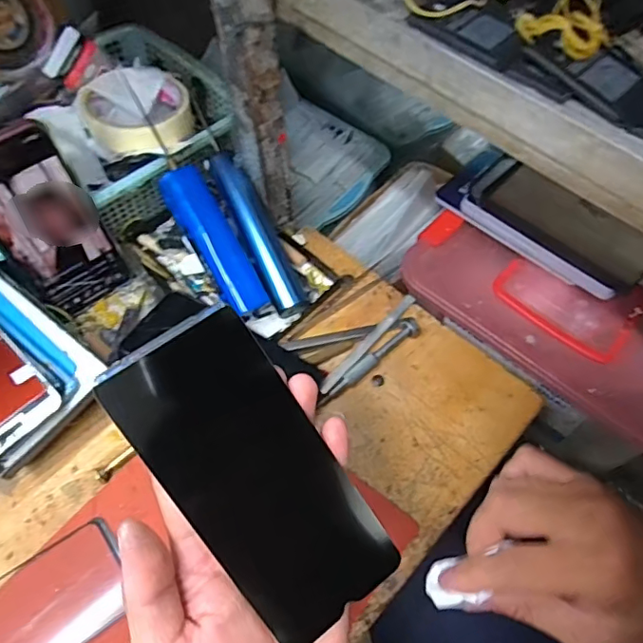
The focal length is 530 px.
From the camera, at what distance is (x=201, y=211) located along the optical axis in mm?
459

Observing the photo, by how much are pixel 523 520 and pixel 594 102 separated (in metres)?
0.218

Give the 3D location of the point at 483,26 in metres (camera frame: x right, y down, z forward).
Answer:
(0.092, -0.165, 0.307)

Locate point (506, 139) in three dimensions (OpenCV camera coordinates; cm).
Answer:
(10.8, -10.5, 31.2)

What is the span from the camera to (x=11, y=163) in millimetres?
402

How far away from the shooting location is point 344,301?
1.615ft

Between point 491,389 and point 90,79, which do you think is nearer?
point 491,389

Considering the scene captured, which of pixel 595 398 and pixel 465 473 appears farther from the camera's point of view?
pixel 595 398

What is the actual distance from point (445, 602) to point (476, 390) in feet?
0.658

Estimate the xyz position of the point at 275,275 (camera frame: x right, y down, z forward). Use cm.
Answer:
(-3.8, -3.8, 47.0)

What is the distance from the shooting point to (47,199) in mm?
426

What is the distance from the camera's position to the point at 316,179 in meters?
0.701

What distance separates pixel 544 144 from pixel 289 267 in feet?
0.796

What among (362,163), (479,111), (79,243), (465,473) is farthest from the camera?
(362,163)

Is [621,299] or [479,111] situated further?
[621,299]

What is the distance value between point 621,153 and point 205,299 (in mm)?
349

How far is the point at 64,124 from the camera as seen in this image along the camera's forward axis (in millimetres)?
513

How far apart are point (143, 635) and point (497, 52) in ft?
1.092

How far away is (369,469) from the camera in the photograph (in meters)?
0.409

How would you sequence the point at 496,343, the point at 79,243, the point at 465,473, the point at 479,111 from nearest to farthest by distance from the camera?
1. the point at 479,111
2. the point at 465,473
3. the point at 79,243
4. the point at 496,343

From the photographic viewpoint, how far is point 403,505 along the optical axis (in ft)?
1.288

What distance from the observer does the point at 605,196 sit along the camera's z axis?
287 mm

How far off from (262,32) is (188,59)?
20.3 centimetres
